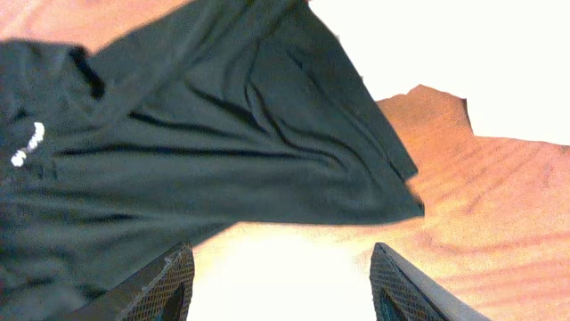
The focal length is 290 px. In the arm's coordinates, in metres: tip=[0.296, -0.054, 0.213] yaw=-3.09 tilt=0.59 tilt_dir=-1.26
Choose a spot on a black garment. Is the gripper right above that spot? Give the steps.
Black garment: at (216, 125)
Going straight down, the gripper lands at: (317, 219)
Offset right in the image ≈ -0.119 m
Offset up in the image ≈ 0.108 m
Image right, in the arm's axes = (cos(yaw), sin(yaw)) = (cos(-3.09), sin(-3.09)) = (-0.999, -0.052)
Image up, in the arm's axes = (-sin(yaw), cos(yaw)) = (0.052, -0.999)
Move = offset right × image right + offset up × image up = -0.119 × (-0.999, -0.052) + 0.108 × (0.052, -0.999) = (0.124, -0.102) m
Target = tip + move = (0.296, -0.054) + (0.124, -0.102) = (0.420, -0.156) m
Length of the move = √(0.124² + (-0.102)²) = 0.161 m
Lined up (within 0.02 m)? 0.161 ≥ 0.02, so no
